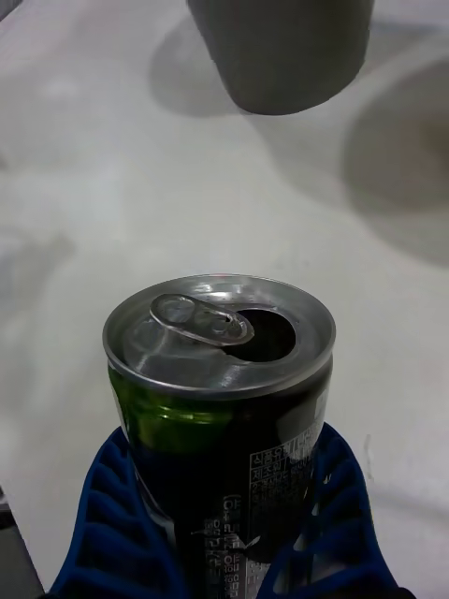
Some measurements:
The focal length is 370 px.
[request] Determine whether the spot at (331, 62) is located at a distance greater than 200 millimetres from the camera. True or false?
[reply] True.
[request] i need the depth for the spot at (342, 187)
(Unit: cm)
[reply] Estimated at 32.8 centimetres.
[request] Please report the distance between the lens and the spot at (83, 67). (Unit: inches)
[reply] Its depth is about 21.0 inches.
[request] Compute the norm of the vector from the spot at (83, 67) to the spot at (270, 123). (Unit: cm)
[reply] approx 33.3 centimetres
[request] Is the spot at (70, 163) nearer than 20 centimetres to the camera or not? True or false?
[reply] False.
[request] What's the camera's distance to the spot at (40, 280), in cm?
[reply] Approximately 39.7 centimetres.
